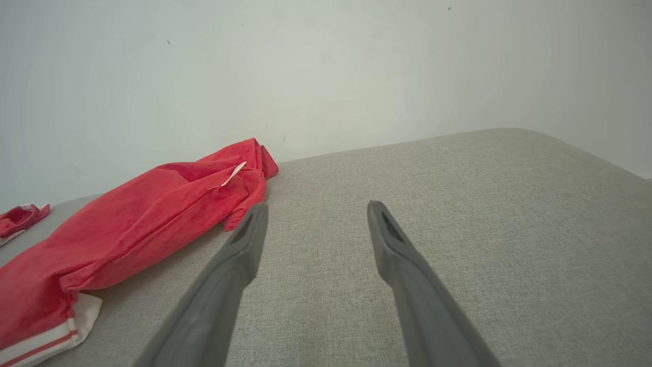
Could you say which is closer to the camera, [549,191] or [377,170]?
[549,191]

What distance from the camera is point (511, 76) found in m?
0.541

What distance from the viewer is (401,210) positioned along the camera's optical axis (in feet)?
0.874

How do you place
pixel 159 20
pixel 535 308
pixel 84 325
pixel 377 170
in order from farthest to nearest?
pixel 159 20, pixel 377 170, pixel 84 325, pixel 535 308

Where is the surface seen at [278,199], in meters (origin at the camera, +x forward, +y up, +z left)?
(0.328, 0.006, 0.066)

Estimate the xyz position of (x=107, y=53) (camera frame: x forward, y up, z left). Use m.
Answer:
(0.519, 0.332, 0.491)

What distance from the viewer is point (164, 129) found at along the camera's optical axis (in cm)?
60.5

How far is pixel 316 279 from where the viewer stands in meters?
0.210

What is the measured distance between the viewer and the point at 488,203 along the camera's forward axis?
0.256m

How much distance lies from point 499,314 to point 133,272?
0.300m

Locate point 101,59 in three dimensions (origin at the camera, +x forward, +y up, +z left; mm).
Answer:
(524, 323, 510)

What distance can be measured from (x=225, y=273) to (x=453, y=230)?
217 millimetres

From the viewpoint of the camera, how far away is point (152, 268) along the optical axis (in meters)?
0.251

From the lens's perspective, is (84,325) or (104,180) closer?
(84,325)

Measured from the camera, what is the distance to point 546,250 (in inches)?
7.82

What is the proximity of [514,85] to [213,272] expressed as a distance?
2.365 feet

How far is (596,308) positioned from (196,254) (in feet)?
1.099

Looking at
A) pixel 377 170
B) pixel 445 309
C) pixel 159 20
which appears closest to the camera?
pixel 445 309

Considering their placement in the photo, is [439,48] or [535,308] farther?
[439,48]

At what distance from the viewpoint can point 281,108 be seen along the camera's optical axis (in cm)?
58.1

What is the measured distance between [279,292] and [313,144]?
18.73 inches

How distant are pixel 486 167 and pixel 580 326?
0.707 ft

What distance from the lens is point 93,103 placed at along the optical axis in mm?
572
